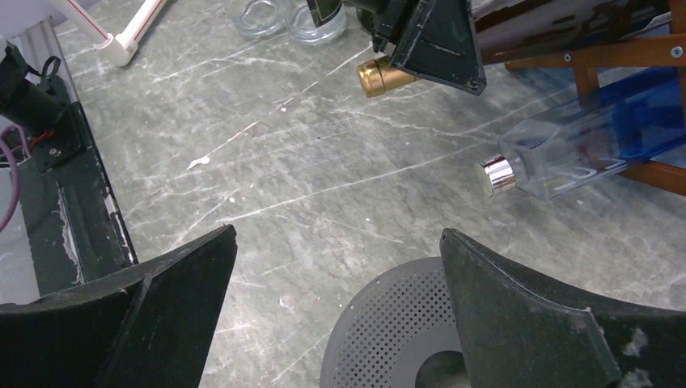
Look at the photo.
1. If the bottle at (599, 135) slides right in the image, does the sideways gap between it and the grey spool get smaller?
no
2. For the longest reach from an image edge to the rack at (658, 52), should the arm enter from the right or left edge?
left
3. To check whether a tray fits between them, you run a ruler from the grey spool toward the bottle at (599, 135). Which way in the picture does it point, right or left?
right
